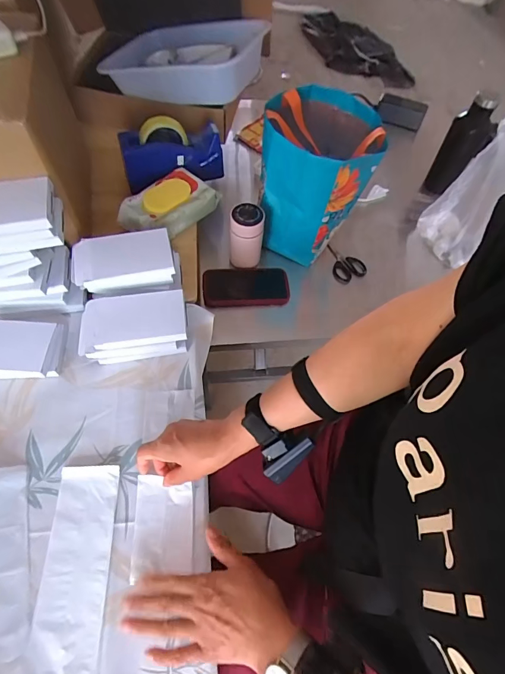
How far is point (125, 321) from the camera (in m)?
0.574
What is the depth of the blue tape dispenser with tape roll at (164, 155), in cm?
77.4
